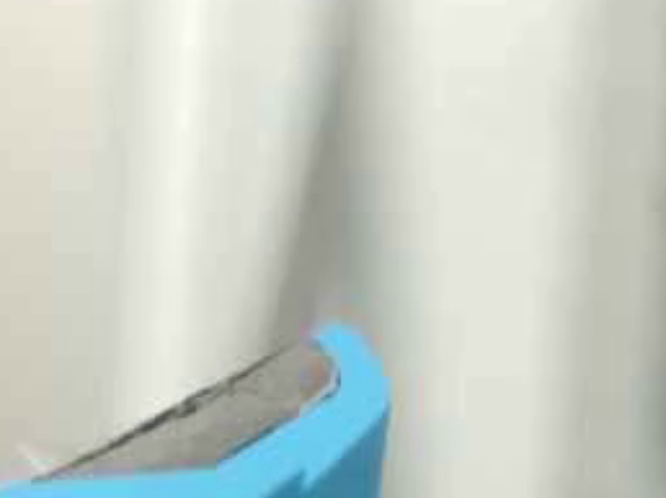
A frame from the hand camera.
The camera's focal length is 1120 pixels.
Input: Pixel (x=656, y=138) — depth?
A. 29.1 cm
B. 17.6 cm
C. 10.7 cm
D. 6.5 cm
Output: A.
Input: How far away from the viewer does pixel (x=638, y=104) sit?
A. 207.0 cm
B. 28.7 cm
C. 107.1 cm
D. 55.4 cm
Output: B.
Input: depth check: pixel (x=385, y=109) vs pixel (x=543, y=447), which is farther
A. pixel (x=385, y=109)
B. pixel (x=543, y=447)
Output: A.
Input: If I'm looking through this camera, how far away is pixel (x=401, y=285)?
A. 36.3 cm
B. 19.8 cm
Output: A.
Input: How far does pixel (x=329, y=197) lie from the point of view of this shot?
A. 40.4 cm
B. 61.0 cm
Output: A.
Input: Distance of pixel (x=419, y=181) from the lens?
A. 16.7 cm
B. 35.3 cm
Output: B.
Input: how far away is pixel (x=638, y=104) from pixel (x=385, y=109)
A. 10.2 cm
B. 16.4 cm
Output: A.
